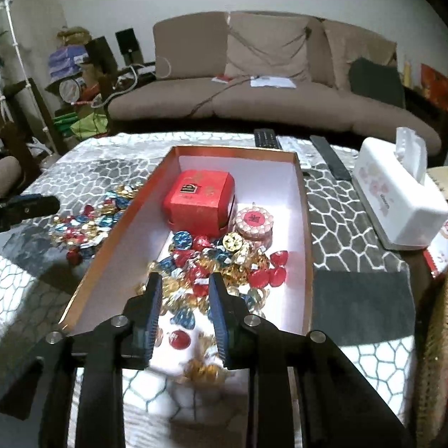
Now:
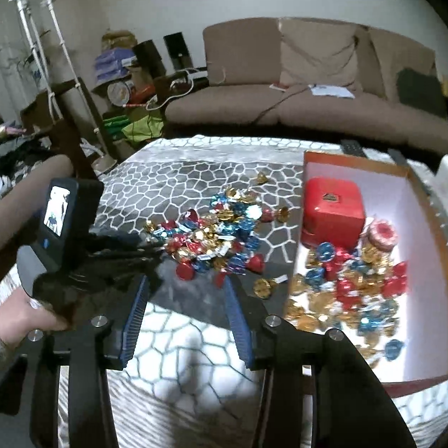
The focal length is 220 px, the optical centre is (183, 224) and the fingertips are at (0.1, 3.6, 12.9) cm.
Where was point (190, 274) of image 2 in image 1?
[76, 260]
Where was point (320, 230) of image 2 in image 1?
[177, 219]
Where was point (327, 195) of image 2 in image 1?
[186, 186]
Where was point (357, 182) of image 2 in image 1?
[232, 172]
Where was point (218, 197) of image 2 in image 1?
[112, 193]
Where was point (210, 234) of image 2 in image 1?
[93, 226]
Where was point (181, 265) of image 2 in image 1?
[70, 253]
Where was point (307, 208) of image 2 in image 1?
[165, 200]
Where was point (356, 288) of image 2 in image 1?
[209, 276]
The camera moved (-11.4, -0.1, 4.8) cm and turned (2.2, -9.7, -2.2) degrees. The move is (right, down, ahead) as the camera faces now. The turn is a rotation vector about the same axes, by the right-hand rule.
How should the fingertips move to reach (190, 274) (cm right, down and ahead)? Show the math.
In image 1: (76, 260)
Lens distortion: too large to triangulate
Estimated depth ≈ 25.5 cm
Right of the camera = (x − centre x) × depth / focal length = (190 − 183) × 25.5 / 220 = 0.8 cm
Down from the camera = (y − centre y) × depth / focal length = (274 − 224) × 25.5 / 220 = 5.8 cm
Offset = (right, down, depth) − fingertips = (0.8, 5.8, 25.5) − (0.1, 3.6, 12.9) = (0.7, 2.2, 12.6) cm
Between the fingers? no
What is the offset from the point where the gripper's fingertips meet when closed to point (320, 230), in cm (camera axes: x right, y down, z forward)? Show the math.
In image 1: (177, 219)
Lens distortion: too large to triangulate
Estimated depth ≈ 21.1 cm
Right of the camera ≈ 15.2 cm
Down from the camera ≈ 0.6 cm
Offset = (right, down, depth) − fingertips = (15.2, 0.6, 21.1) − (0.1, 3.6, 12.9) = (15.1, -3.0, 8.2) cm
Between the fingers? no
